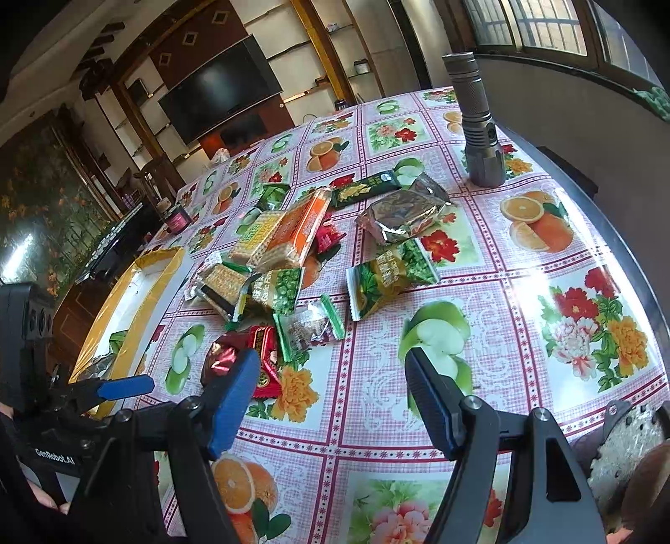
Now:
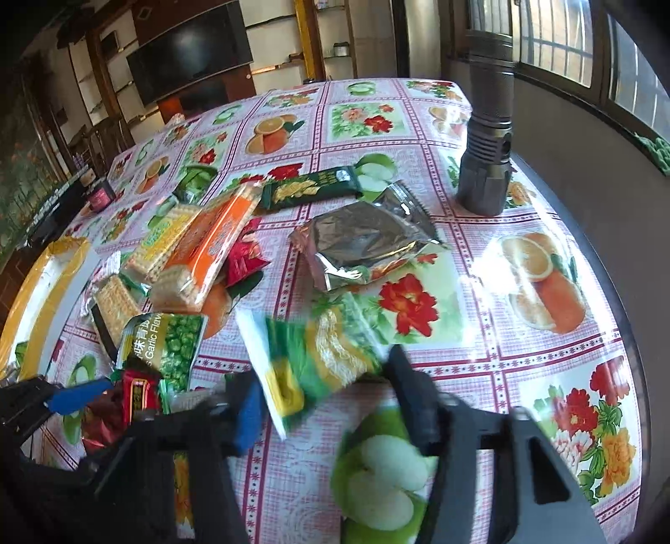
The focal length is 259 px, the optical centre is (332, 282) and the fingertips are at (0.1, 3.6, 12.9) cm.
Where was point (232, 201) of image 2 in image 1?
[312, 201]
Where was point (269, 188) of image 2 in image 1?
[333, 194]
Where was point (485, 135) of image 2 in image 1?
[474, 129]
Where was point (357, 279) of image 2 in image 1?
[403, 234]
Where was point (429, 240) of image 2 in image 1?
[445, 203]
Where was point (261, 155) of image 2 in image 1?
[321, 171]
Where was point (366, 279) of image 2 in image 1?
[409, 234]
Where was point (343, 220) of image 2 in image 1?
[389, 202]
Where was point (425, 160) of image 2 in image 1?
[444, 156]
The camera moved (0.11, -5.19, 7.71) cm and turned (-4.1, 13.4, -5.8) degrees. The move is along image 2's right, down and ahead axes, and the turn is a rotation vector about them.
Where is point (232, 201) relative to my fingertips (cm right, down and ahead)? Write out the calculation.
In image 1: (312, 201)
Lens distortion: too large to triangulate
Depth ≈ 17.0 cm
Right of the camera ≈ -7.2 cm
Down from the camera ≈ -5.9 cm
From the fingertips = (right, down, depth) - fingertips = (-7.2, -5.9, 17.0) - (0.1, 3.6, 12.9) = (-7.3, -9.5, 4.1) cm
Between the fingers? no
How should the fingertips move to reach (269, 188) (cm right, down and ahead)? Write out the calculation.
In image 1: (333, 194)
Lens distortion: small
Without the rotation = (333, 194) rotated by (4.1, -13.4, 5.8) degrees = (281, 168)
Disparity in y = 168 - 188 = -20 px
Pixels from centre = 168 - 282 = -114 px
Depth = (focal length * move down - pixels from centre * move ahead) / disparity = (259 * (-5.19) - (-114) * 7.71) / (-20) = (-1344.21 - (-878.94)) / (-20) = -465.27 / (-20) = 23.3 cm
Right of the camera ≈ -6.1 cm
Down from the camera ≈ -9.1 cm
From the fingertips = (right, down, depth) - fingertips = (-6.1, -9.1, 23.3) - (0.1, 3.6, 12.9) = (-6.2, -12.7, 10.4) cm
Between the fingers? no
